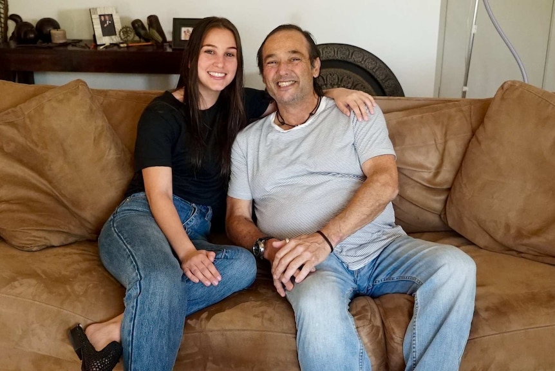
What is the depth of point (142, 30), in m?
3.17
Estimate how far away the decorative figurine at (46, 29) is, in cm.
316.6
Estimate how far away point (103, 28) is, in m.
3.18
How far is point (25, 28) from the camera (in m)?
3.13
